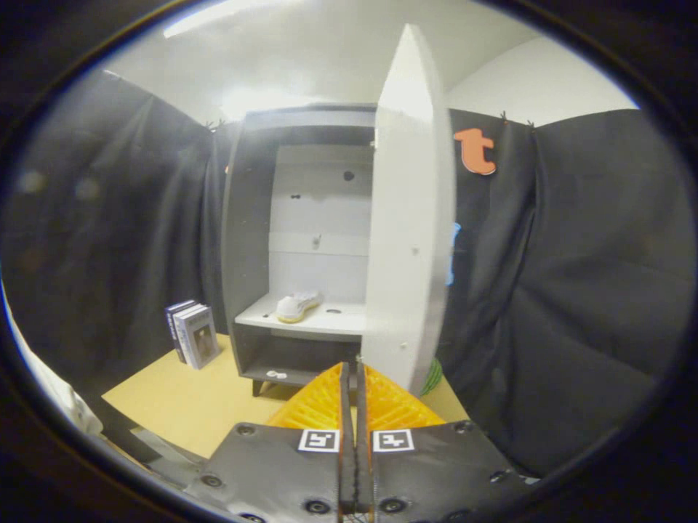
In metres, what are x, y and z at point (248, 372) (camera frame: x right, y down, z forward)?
(-0.296, 0.363, 0.576)

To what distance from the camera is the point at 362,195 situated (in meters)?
0.78

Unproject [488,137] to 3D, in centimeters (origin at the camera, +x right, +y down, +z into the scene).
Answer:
(57.4, -60.5, 73.8)

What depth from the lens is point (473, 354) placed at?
3.106ft

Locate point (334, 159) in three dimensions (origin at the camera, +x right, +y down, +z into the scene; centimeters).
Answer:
(-5.1, -40.5, 75.3)

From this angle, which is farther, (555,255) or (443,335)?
(443,335)

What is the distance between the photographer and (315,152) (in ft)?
2.46

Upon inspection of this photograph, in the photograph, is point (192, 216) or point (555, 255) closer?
point (555, 255)

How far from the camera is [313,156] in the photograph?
0.75 meters

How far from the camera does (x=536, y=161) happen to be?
0.68 m

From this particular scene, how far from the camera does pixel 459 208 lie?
832 millimetres

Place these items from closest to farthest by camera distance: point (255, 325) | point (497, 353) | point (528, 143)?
point (255, 325), point (528, 143), point (497, 353)

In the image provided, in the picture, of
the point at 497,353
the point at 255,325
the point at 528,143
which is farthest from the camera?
the point at 497,353

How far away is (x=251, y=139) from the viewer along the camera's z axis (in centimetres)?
50.8

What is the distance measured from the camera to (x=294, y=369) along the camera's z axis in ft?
2.04

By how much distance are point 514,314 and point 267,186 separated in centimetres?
110.9

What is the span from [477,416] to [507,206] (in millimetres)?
1241

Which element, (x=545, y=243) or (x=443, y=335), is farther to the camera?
(x=443, y=335)

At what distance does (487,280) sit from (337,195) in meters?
0.68

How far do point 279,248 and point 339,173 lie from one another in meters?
0.36

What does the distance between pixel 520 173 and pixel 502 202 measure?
181mm

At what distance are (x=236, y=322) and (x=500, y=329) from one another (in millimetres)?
1036

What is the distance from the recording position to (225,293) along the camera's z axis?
522 millimetres
